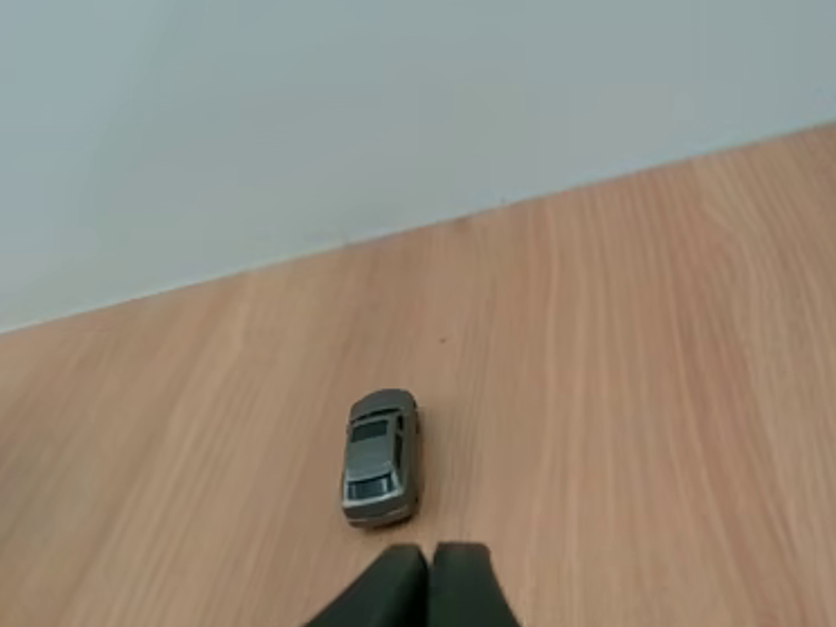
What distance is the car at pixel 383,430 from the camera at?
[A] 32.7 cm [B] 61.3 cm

[A] 32.7 cm

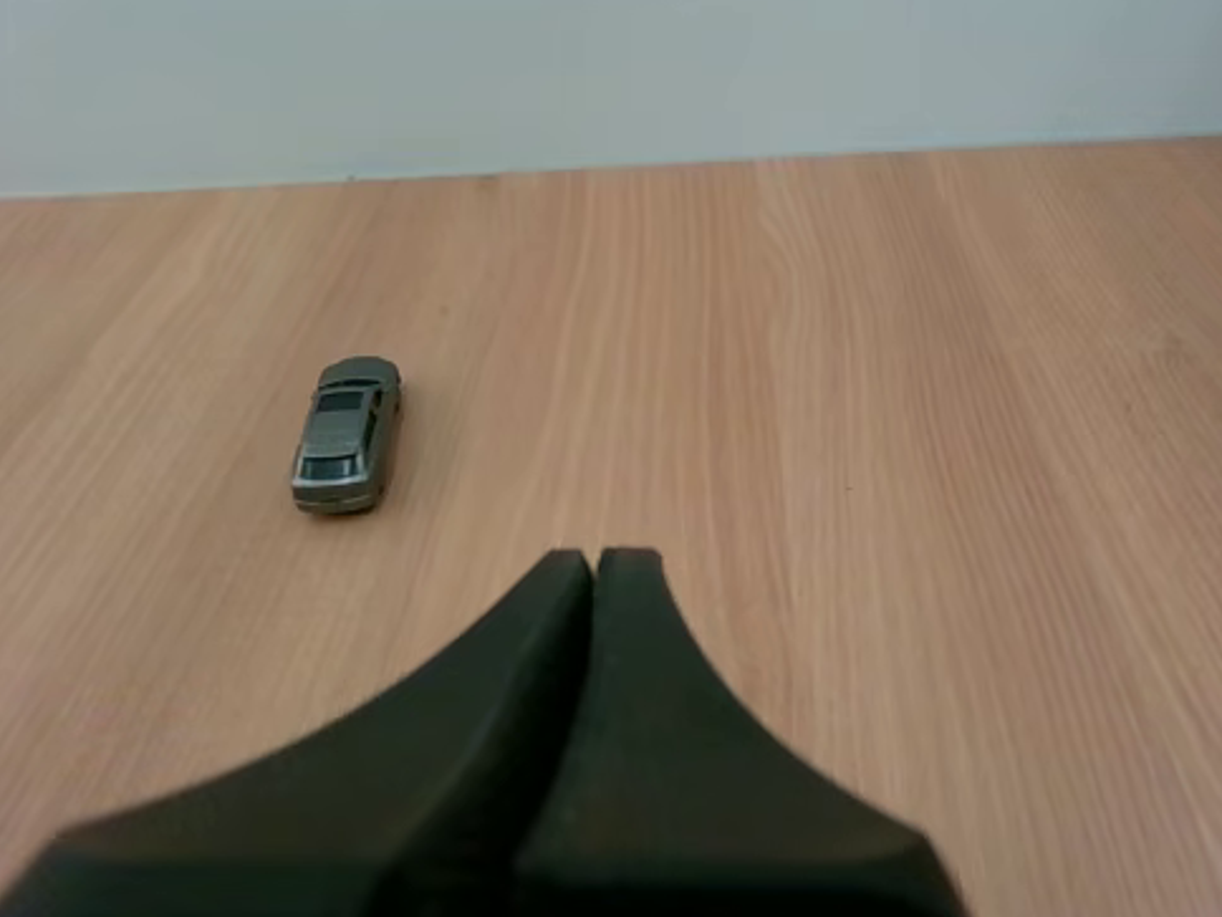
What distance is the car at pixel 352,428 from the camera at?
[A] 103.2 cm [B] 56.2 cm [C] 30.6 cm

[C] 30.6 cm

